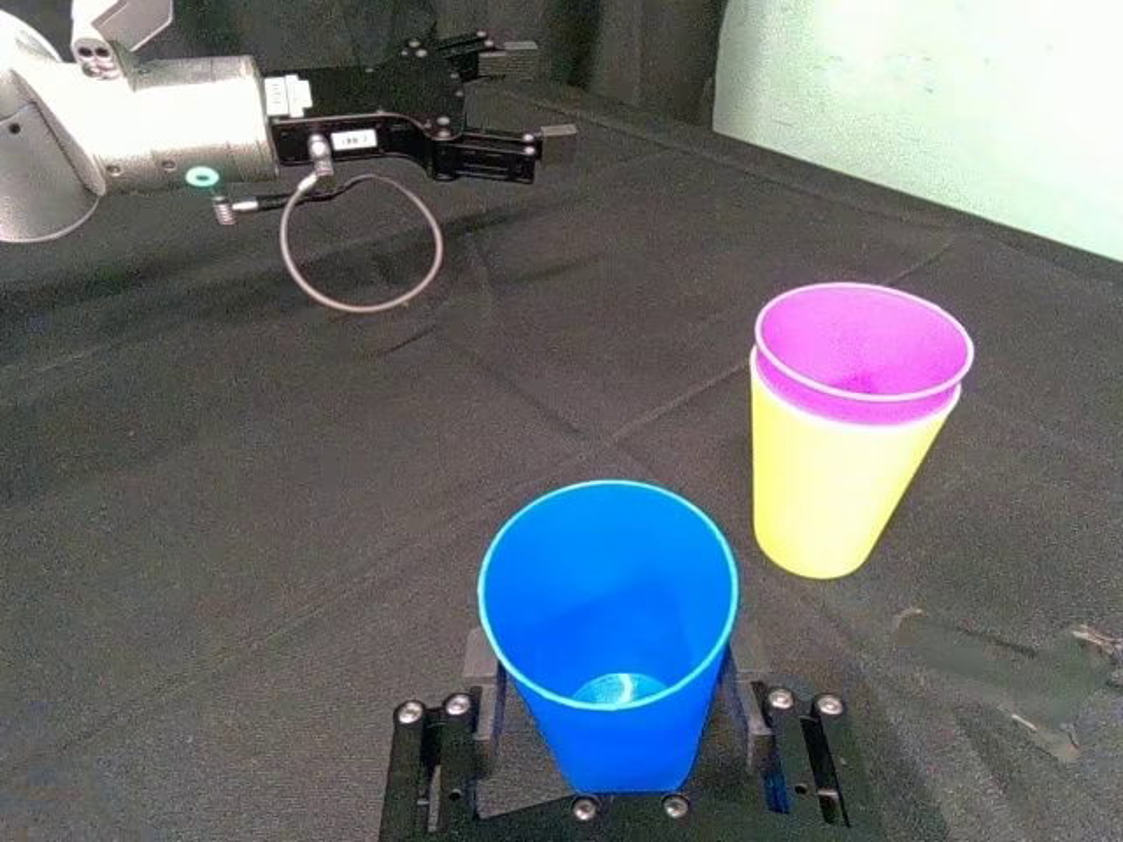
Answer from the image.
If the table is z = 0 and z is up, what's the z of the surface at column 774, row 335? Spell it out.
Eight centimetres.

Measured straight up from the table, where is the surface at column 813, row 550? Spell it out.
Two centimetres.

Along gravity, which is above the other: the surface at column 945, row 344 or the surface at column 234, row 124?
The surface at column 234, row 124.

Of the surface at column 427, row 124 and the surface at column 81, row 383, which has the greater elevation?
The surface at column 427, row 124.

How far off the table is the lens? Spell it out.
Twenty-two centimetres.

